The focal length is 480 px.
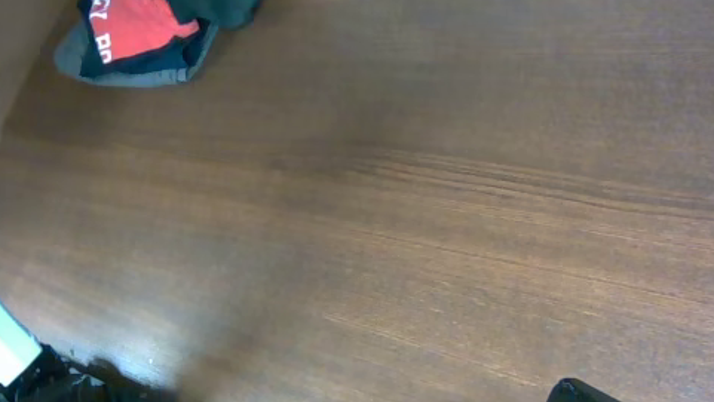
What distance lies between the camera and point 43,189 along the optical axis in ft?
2.554

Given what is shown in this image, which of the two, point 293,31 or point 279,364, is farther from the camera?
point 293,31

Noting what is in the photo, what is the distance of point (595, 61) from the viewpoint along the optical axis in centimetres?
54.2

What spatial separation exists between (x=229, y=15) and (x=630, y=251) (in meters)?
0.617

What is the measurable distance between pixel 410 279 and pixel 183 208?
0.339m

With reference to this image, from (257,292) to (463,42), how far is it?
1.294 feet

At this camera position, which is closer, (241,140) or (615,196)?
(615,196)

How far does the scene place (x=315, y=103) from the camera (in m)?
0.651

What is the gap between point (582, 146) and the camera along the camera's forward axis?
0.508 metres

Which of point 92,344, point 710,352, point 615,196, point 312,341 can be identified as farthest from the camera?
point 92,344

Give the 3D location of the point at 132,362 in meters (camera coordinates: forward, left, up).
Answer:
(0.580, 0.285, -0.205)

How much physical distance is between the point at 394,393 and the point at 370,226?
182 mm

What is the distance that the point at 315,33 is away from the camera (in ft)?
2.312

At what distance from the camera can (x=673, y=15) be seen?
1.752 ft

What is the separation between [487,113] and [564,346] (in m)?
0.261

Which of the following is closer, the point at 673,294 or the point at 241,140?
the point at 673,294

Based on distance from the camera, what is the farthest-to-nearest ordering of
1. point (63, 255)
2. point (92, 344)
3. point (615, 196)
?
1. point (63, 255)
2. point (92, 344)
3. point (615, 196)

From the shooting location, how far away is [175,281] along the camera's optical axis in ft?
1.999

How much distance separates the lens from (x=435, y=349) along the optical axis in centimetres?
47.1

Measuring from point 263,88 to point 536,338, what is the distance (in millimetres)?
485

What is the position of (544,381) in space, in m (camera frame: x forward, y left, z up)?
(0.431, -0.165, -0.161)

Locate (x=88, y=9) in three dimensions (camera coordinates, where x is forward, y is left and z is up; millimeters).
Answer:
(767, 440, 314)

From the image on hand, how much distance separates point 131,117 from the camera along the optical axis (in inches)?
30.41
